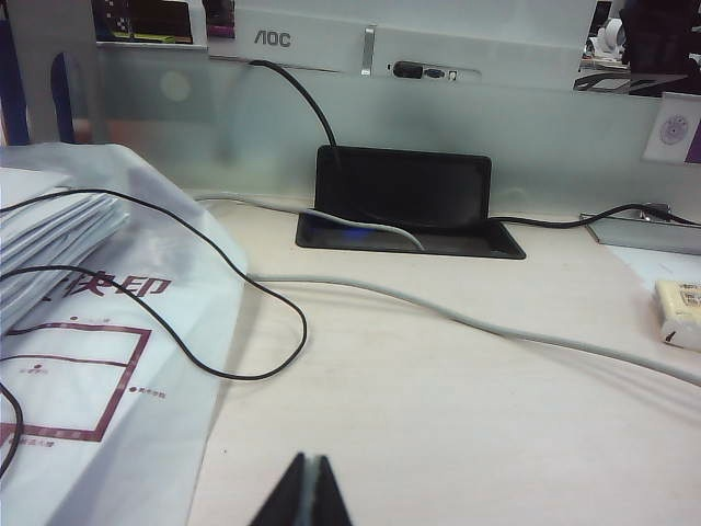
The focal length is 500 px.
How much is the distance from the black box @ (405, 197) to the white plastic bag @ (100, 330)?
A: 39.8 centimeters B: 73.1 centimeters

A

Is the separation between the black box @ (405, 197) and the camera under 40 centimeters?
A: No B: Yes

A

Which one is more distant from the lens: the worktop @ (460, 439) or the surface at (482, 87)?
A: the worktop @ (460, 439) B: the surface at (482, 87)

B

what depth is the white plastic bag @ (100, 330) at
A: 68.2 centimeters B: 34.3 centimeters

B

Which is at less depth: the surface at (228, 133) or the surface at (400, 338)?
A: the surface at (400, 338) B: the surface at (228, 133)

A

